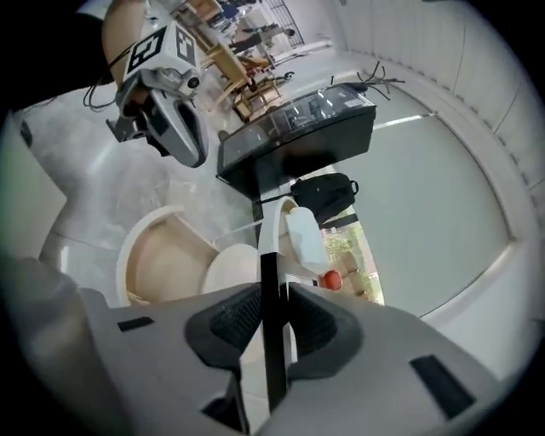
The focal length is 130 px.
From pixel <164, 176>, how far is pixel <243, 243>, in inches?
23.9 inches
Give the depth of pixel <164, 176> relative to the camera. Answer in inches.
17.9 inches
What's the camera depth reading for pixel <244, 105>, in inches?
59.0 inches
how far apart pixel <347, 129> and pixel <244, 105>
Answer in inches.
66.6 inches
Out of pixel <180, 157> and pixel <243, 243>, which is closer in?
pixel <180, 157>
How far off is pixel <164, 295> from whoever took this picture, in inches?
10.4 inches
